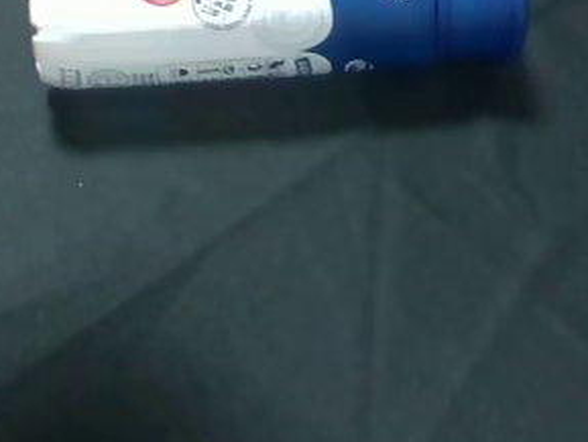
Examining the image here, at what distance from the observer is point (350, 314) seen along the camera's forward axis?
0.421m

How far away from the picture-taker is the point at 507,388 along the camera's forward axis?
0.408 metres

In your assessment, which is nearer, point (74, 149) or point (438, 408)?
point (438, 408)

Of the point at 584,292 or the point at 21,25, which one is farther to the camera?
the point at 21,25

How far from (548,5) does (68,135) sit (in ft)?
0.672

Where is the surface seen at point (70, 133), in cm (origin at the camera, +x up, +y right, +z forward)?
(3.2, -8.3, 45.8)

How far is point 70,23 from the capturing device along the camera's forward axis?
0.440 metres

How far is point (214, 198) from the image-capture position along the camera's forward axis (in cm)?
44.5

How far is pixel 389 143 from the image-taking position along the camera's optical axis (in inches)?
18.30

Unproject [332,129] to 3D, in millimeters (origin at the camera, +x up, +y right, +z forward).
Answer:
(35, 15, 467)

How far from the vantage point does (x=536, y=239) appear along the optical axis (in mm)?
443

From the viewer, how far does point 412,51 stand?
464 millimetres

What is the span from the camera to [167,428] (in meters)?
0.392

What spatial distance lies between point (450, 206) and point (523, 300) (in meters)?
0.045

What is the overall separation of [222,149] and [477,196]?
95 mm

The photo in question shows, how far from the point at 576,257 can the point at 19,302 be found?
19.4 cm

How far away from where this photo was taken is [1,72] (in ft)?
1.553

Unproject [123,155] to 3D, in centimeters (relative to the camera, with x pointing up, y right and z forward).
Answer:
(2.4, -6.3, 45.4)

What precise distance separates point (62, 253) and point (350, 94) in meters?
0.129

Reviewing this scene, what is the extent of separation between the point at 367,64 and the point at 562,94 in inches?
3.13
